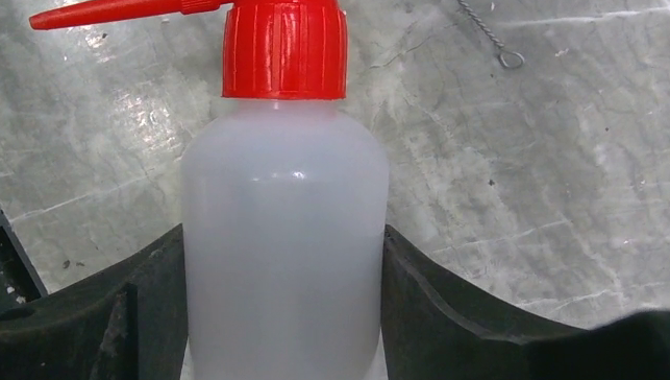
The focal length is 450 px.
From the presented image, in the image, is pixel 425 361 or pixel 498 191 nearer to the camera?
pixel 425 361

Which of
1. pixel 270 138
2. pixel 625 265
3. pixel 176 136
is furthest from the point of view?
pixel 625 265

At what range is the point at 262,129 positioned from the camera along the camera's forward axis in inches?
4.24

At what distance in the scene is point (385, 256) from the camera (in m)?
0.13

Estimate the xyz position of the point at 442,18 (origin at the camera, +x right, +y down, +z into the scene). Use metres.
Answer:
(0.036, -0.058, 0.154)

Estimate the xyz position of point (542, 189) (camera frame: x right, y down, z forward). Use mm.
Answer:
(75, 0, 170)

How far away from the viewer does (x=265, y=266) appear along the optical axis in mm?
110

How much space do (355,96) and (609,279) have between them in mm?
120

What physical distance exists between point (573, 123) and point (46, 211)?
0.19 m

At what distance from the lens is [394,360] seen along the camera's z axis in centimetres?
12.1

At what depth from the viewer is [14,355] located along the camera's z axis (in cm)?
5.2

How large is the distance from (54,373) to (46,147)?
4.54 inches

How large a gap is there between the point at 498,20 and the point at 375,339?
11.2 centimetres

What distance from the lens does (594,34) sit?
16.0 centimetres

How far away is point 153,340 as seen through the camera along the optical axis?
0.333ft

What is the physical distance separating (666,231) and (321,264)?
14.4 cm

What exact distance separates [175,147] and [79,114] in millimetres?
35

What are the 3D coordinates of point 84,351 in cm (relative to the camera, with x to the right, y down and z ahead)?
(-4.0, 2.6, 7.0)

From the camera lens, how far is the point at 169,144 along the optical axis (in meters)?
0.15

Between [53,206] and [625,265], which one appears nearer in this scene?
[53,206]

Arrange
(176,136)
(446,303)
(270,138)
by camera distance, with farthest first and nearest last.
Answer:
1. (176,136)
2. (270,138)
3. (446,303)

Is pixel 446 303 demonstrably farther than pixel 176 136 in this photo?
No

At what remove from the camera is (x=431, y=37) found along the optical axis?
6.10 inches
